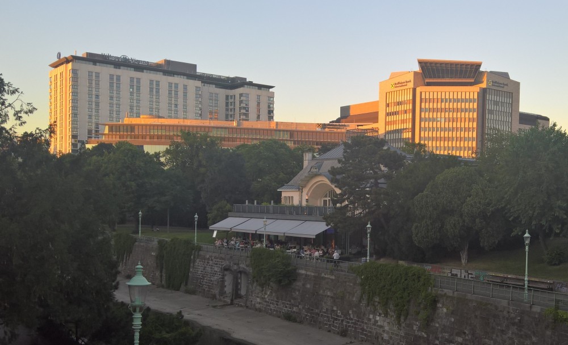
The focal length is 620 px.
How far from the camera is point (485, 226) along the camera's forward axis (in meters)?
41.5

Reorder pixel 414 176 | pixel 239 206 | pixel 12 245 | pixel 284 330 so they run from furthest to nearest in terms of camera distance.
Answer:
pixel 239 206
pixel 414 176
pixel 284 330
pixel 12 245

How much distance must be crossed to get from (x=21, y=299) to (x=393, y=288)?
60.9 ft

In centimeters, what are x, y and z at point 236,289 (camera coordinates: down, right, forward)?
(897, -369, 4753)

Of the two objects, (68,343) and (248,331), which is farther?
(248,331)

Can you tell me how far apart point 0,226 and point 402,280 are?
19781mm

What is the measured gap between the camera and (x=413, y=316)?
3175 centimetres

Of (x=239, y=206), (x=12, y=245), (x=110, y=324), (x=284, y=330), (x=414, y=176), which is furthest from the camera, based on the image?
(x=239, y=206)

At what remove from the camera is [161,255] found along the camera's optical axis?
56.4 metres

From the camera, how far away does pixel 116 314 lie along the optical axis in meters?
28.9

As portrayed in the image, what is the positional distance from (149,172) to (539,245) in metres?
49.2

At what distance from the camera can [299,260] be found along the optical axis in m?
42.4

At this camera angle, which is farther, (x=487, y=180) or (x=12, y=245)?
(x=487, y=180)

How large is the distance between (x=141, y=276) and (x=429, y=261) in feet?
102

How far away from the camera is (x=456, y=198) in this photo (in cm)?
4272

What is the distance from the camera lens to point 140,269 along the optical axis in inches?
688

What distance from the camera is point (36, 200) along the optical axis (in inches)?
939

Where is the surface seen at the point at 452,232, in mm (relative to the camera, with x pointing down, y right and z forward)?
(4053, 11284, 41438)

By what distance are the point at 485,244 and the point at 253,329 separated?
1639cm

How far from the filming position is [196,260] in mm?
52344

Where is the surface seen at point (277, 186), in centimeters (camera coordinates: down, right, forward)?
(167, -78, 7425)

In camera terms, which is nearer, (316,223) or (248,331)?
(248,331)

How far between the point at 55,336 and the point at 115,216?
6.42m
